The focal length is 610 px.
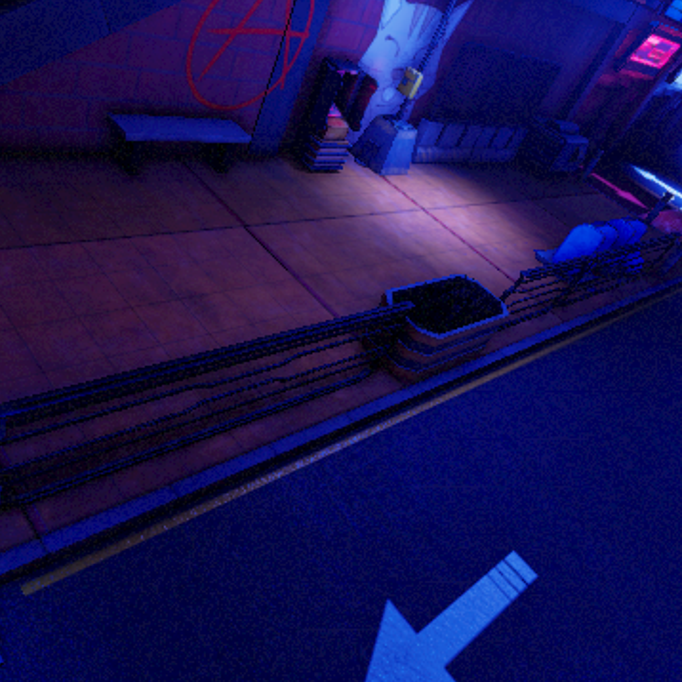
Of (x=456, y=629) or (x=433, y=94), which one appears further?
(x=433, y=94)

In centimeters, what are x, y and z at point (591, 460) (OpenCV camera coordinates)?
(357, 175, 912)

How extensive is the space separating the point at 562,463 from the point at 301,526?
438cm

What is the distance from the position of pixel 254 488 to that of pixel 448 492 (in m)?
2.48

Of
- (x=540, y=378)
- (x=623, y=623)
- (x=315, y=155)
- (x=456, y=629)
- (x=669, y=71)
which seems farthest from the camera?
(x=669, y=71)

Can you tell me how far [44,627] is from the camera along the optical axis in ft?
14.3

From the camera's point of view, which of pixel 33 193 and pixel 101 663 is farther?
pixel 33 193

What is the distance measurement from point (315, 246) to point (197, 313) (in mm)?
3210

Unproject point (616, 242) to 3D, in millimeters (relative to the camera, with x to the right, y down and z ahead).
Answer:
(6123, -2163, 14542)

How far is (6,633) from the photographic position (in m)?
4.22

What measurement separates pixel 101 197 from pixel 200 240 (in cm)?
160

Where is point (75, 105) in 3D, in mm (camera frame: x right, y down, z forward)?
(-4039, -3531, 9051)

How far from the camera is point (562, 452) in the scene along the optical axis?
8974mm

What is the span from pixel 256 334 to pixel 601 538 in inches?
199

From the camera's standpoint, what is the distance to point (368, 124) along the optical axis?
14530 mm

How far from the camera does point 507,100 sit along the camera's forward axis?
1708 centimetres

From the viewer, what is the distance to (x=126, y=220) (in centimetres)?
867

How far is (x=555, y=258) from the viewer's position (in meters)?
13.7

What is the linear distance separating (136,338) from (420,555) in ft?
13.0

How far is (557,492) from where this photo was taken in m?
8.21

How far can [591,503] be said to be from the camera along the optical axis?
27.3 ft

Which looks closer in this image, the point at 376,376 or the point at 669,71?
the point at 376,376

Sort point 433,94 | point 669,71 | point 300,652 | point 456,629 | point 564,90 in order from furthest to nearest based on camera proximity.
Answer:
point 669,71 > point 564,90 > point 433,94 > point 456,629 > point 300,652
